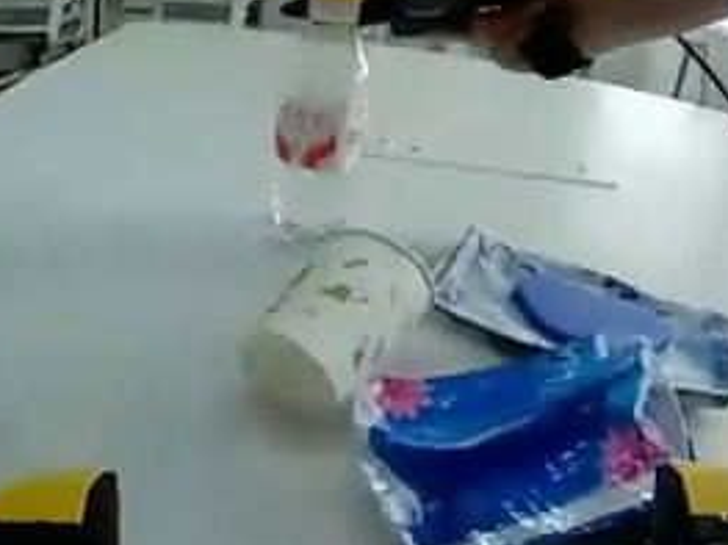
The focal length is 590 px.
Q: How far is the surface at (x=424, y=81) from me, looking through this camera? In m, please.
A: Roughly 0.896 m.
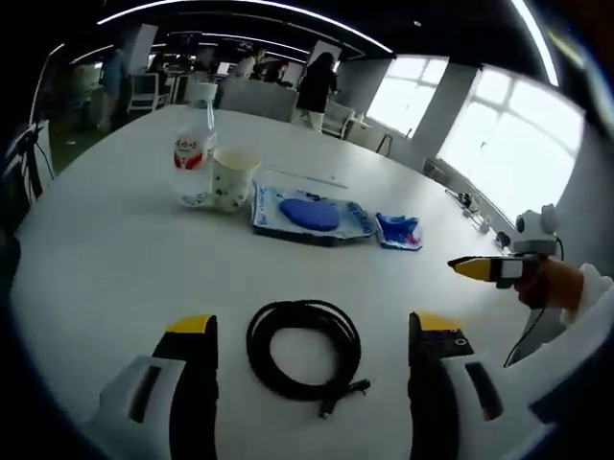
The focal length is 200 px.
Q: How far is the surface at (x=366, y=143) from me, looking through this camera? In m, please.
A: Roughly 3.269 m.
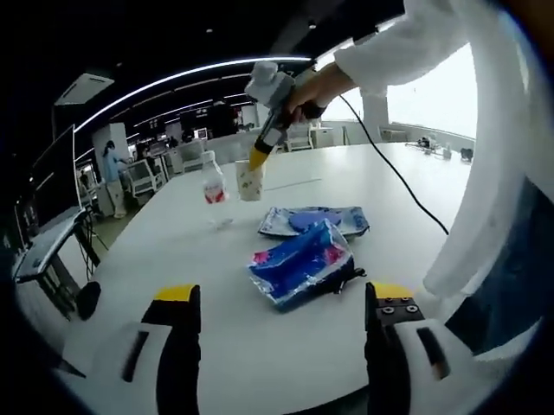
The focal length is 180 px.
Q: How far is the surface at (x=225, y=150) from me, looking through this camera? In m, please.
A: Roughly 1.284 m.
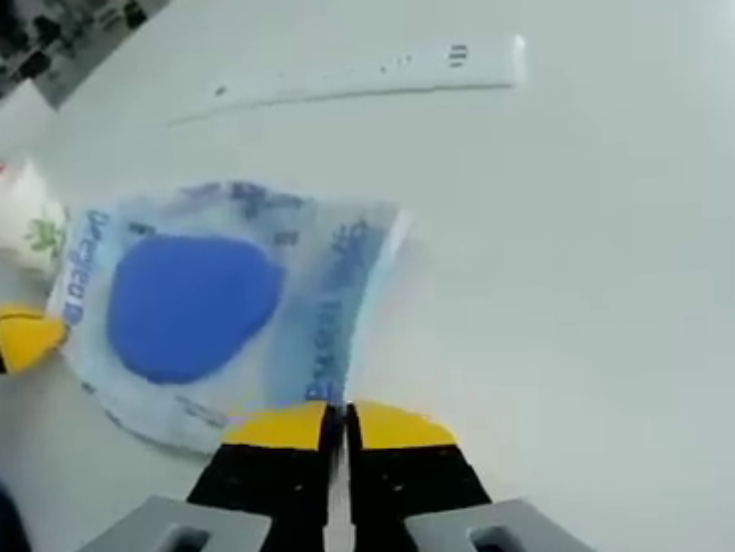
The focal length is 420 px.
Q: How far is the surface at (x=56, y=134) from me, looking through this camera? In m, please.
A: Roughly 0.470 m.
